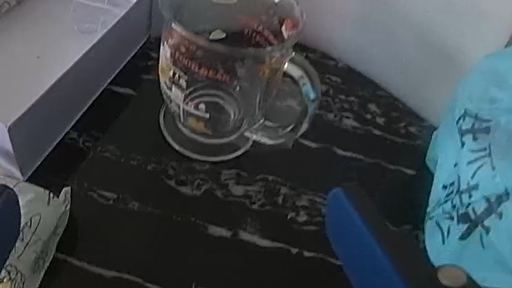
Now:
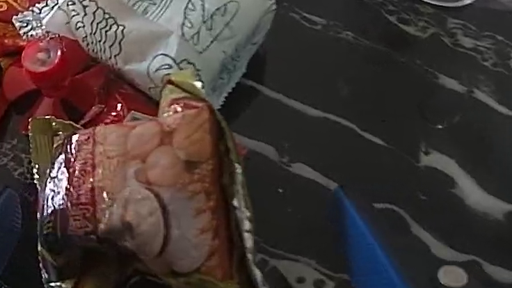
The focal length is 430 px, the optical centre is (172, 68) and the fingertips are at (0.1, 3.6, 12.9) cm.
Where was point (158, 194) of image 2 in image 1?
out of view
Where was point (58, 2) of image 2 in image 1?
out of view
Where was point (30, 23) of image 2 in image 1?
out of view
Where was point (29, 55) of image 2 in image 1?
out of view
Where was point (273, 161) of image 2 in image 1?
out of view
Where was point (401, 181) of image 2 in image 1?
out of view
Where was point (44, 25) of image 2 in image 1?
out of view
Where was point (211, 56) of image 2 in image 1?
[26, 257]
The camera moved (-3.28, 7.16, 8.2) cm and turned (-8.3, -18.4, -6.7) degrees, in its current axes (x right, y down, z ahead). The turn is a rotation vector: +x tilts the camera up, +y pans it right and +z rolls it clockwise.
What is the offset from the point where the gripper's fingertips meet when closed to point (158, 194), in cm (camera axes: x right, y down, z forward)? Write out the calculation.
Match in image 1: out of view, so can't triangulate
Depth by eye ≈ 10.2 cm
Right of the camera = (x - centre x) × depth / focal length = (158 - 172) × 10.2 / 430 = -0.3 cm
Down from the camera = (y - centre y) × depth / focal length = (194 - 68) × 10.2 / 430 = 3.0 cm
Offset = (right, down, depth) - fingertips = (-0.3, 3.0, 10.2) - (0.1, 3.6, 12.9) = (-0.4, -0.6, -2.7) cm
Is that point where the fingertips would close? maybe
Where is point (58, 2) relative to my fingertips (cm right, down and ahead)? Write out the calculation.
Match in image 1: out of view, so can't triangulate
Depth by eye ≈ 19.2 cm
Right of the camera ≈ -5.3 cm
Down from the camera ≈ -3.0 cm
Offset = (right, down, depth) - fingertips = (-5.3, -3.0, 19.2) - (0.1, 3.6, 12.9) = (-5.4, -6.6, 6.3) cm
Is that point where the fingertips would close? no
